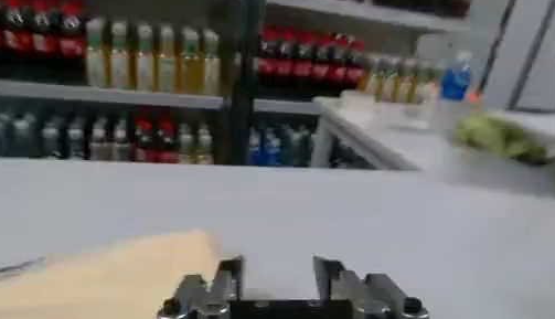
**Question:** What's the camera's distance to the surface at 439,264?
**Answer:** 15 in

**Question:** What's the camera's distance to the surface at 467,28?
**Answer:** 59 in

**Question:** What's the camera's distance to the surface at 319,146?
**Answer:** 48 in

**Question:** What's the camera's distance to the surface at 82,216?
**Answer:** 14 in

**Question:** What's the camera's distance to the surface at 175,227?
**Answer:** 15 in

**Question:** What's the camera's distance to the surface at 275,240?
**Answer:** 15 in

